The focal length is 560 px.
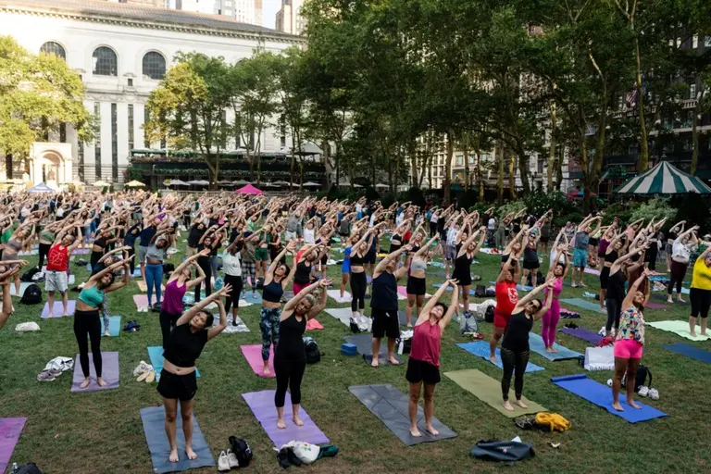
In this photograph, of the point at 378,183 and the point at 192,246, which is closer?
the point at 192,246

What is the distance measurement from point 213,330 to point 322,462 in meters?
1.89

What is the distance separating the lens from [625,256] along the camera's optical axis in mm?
9672

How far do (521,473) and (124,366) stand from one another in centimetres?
616

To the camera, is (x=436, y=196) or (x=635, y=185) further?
(x=436, y=196)

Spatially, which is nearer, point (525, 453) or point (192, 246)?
point (525, 453)

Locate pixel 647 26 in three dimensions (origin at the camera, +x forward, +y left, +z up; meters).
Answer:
(23.91, -12.54, 9.04)

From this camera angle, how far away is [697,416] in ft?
24.8

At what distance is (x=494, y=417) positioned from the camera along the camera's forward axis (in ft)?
24.2

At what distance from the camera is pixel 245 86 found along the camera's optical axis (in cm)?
4688

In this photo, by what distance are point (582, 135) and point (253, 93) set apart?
106ft

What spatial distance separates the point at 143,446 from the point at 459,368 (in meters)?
5.02

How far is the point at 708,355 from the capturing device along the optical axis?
10078 mm

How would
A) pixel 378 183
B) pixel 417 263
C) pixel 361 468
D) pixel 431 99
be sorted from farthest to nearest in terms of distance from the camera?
1. pixel 378 183
2. pixel 431 99
3. pixel 417 263
4. pixel 361 468

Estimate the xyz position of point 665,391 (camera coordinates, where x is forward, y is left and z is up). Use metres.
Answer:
(8.41, -4.68, -2.33)

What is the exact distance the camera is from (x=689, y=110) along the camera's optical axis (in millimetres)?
43094

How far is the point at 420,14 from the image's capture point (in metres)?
27.5

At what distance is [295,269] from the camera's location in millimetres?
9992

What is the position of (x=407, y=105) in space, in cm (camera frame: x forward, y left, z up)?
(3014, -283, 714)

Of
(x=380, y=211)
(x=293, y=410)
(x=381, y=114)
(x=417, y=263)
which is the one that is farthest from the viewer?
(x=381, y=114)

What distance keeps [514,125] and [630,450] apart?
24306mm

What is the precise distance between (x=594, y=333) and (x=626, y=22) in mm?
18263

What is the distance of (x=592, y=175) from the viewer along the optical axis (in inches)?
1093
